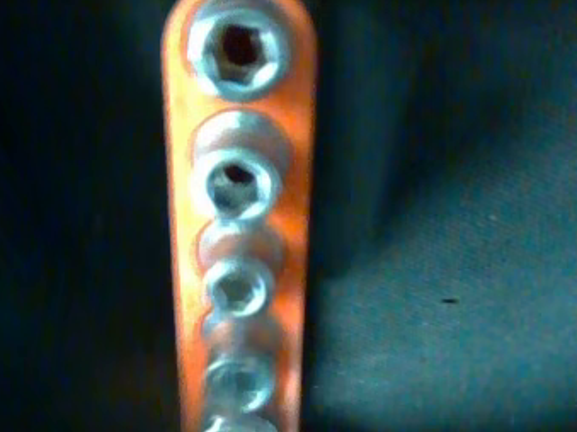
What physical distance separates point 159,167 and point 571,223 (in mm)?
77

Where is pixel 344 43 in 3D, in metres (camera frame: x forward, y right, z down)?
(0.096, 0.009, -0.029)

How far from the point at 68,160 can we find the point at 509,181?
8.3 centimetres

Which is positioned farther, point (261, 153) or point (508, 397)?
point (508, 397)

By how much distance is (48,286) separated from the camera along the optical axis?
11.7cm

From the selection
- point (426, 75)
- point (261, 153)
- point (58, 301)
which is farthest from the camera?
point (58, 301)

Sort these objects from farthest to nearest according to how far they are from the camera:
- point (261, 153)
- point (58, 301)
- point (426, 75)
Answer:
point (58, 301), point (426, 75), point (261, 153)

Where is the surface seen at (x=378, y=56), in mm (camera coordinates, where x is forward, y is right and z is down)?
(97, 15, -27)

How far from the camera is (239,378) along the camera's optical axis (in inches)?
3.32

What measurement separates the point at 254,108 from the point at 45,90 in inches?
2.02

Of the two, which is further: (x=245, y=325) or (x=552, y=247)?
(x=552, y=247)

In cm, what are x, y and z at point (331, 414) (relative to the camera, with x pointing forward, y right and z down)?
(12.4, 0.9, 4.5)

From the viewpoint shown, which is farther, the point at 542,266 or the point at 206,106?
the point at 542,266

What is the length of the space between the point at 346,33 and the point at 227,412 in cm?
6.6

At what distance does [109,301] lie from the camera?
0.118 m

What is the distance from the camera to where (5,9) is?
0.098 meters

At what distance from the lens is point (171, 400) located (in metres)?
0.125

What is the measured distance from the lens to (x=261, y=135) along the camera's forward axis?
75 mm

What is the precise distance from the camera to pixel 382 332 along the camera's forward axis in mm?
116

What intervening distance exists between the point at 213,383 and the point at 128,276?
41 millimetres

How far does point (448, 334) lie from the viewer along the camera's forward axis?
0.376 ft

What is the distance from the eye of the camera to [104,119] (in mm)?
104
